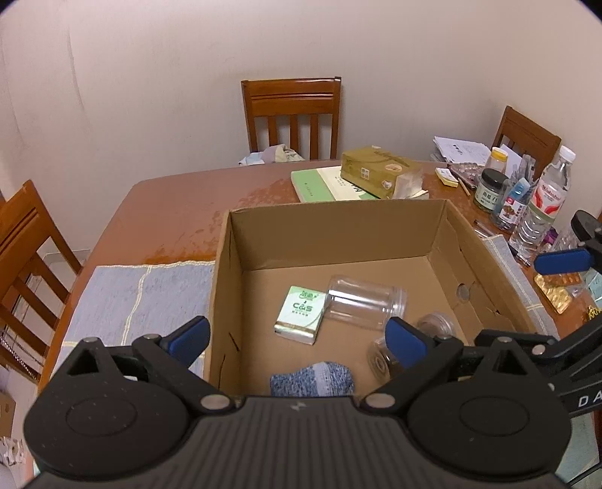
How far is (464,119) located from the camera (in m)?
1.093

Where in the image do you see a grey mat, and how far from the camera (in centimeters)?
(139, 297), 35.4 centimeters

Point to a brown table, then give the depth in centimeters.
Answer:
(181, 203), 53.1 centimeters

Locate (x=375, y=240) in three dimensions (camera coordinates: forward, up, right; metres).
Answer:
(0.370, 0.017, 0.105)

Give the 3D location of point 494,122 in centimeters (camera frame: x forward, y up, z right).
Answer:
(108.4, 68.9, 103.0)

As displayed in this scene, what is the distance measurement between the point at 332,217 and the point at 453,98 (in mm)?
1183

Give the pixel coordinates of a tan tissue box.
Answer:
(380, 171)

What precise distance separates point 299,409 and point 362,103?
1.229m

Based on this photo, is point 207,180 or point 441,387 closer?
point 441,387

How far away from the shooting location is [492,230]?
0.460 m

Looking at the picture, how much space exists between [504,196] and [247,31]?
3.316 ft

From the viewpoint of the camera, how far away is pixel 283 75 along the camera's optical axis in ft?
3.109

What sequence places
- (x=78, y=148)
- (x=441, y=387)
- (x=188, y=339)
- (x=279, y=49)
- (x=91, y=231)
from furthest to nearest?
1. (x=91, y=231)
2. (x=78, y=148)
3. (x=279, y=49)
4. (x=188, y=339)
5. (x=441, y=387)

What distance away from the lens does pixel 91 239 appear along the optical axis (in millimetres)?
1379

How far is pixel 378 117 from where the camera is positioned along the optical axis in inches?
43.06

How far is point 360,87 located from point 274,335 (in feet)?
3.540

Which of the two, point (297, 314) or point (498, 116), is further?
point (498, 116)

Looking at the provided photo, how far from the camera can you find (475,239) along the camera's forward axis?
284mm

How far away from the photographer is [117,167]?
43.53 inches

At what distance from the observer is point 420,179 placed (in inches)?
18.77
